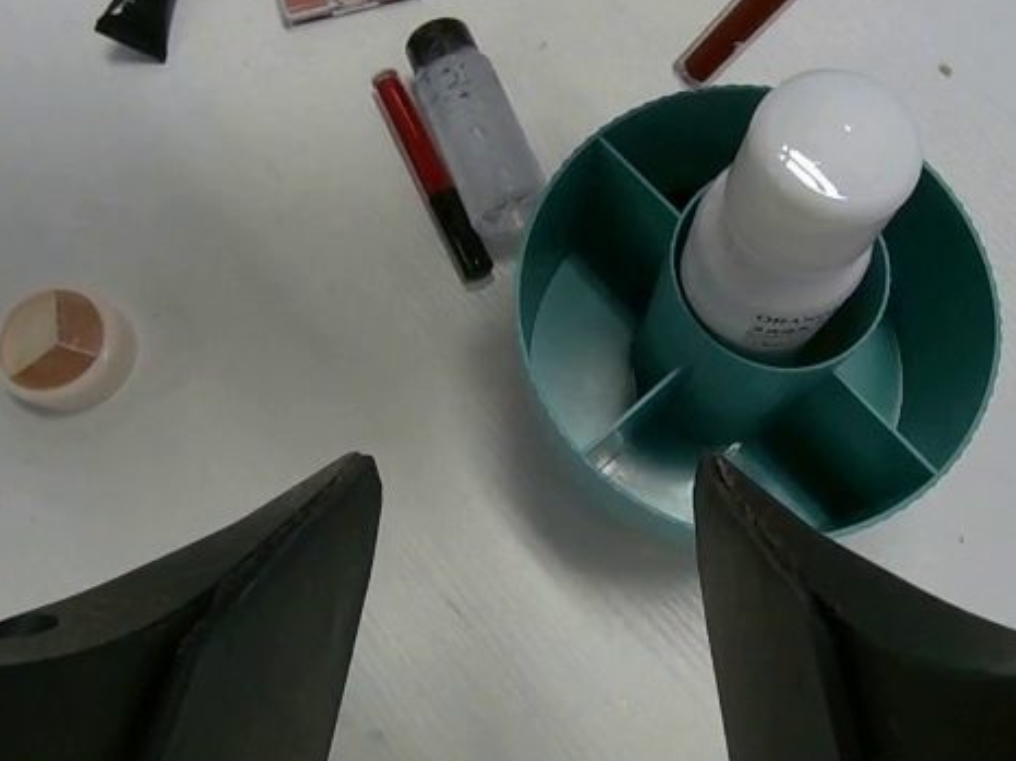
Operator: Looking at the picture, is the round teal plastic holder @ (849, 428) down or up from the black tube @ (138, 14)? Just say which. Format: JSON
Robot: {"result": "down"}
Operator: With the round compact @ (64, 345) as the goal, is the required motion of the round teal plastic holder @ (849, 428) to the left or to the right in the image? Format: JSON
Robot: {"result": "left"}
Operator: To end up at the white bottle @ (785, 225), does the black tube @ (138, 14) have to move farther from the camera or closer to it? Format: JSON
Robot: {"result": "closer"}
